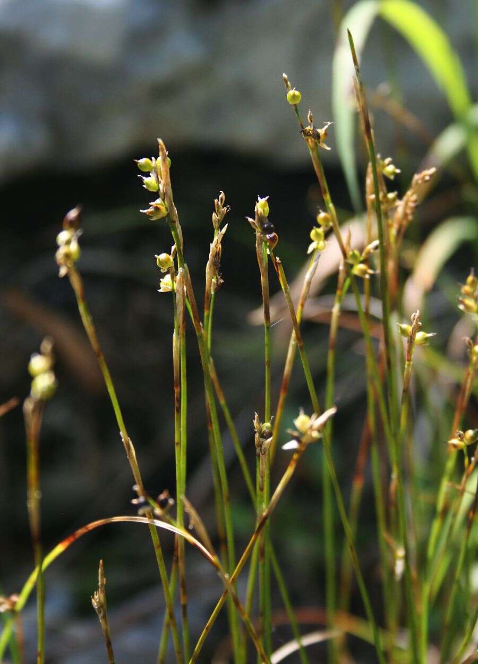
Prompt: What's the z-distance of the green stem at (291, 353) from the camera?
Response: 0.206 metres

Prompt: Is the clustered seed capsule at (153, 186) at less than 0.079 metres from the camera?
Response: nope

Prompt: Depth reading at the slender grass stem at (182, 453)?
Response: 0.199 metres

Prompt: Check: the thin wiry stalk at (206, 374) nearer than 0.3 metres to camera?
Response: yep

Prompt: From the thin wiry stalk at (206, 374), how far is the green stem at (291, 353)?
Response: 0.021 metres

Prompt: Can you measure the slender grass stem at (182, 453) to the clustered seed capsule at (153, 186)?
Response: 0.051 metres

